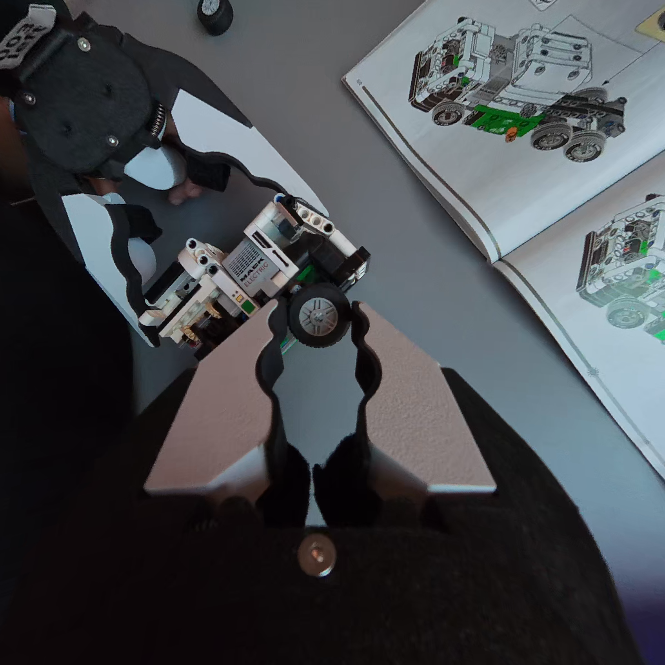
Pick the nearer of the spare wheel near 214,11 and the grey hub near 318,315. Use a full sentence.
Answer: Between the spare wheel near 214,11 and the grey hub near 318,315, the lens is nearest to the grey hub.
Estimate the distance between the camera and the point at 463,604. Use a full sentence.
Answer: Along the camera's viewing axis, the point at 463,604 is 4.4 centimetres out.
Compare the depth of the point at 324,491 and the truck near 260,265; which is closer to the camera? Use a full sentence.
Answer: Comparing the point at 324,491 and the truck near 260,265, the smaller distance from the camera belongs to the truck near 260,265.
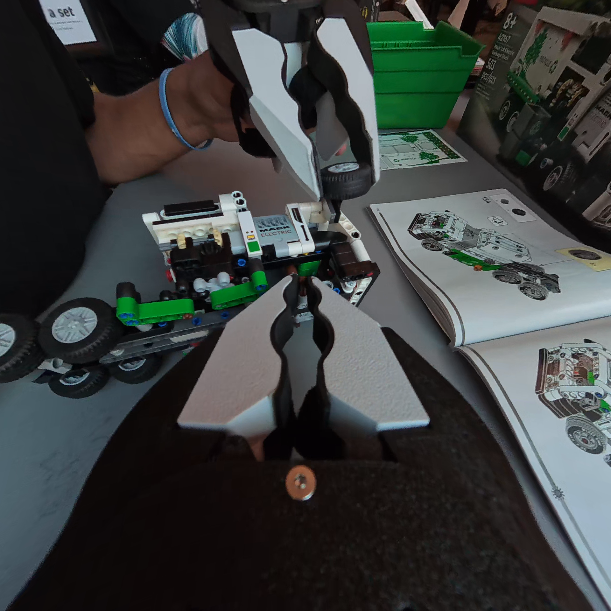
Pick the nearer of the point at 377,282 and the point at 142,188. Use a full sentence.
Answer: Between the point at 377,282 and the point at 142,188, the lens is nearest to the point at 377,282.
Estimate the distance between the camera and the point at 494,416. Use a full sentence.
Answer: Along the camera's viewing axis, the point at 494,416 is 16.7 centimetres out.
Compare the depth of the green bin near 420,73 and the point at 117,135; which is closer to the camera? Use a full sentence.
Answer: Comparing the green bin near 420,73 and the point at 117,135, the smaller distance from the camera belongs to the point at 117,135.
